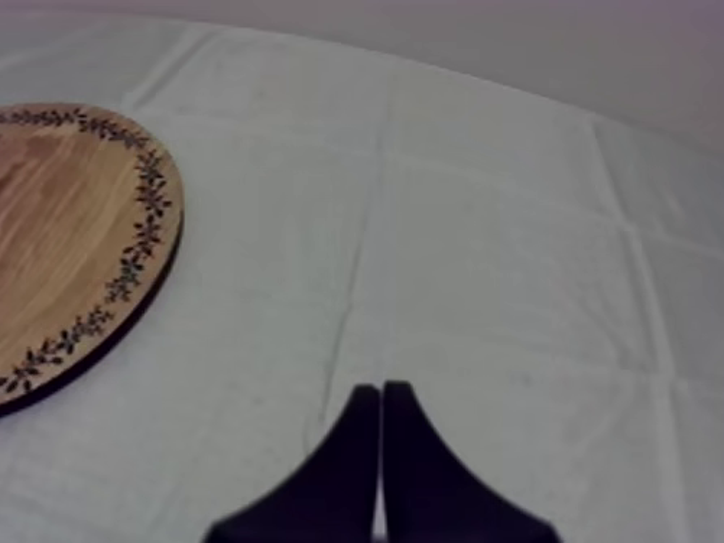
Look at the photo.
the depth at the board seen at (16, 246)? (in cm) Leave out the unit.
32.4
Let me know whether the spot at pixel (499, 351) is farther from the camera than 60 cm.
no
By what amount is the spot at pixel (126, 263) deeper than the spot at pixel (288, 435)? (in cm) Leave out the unit.
4.8
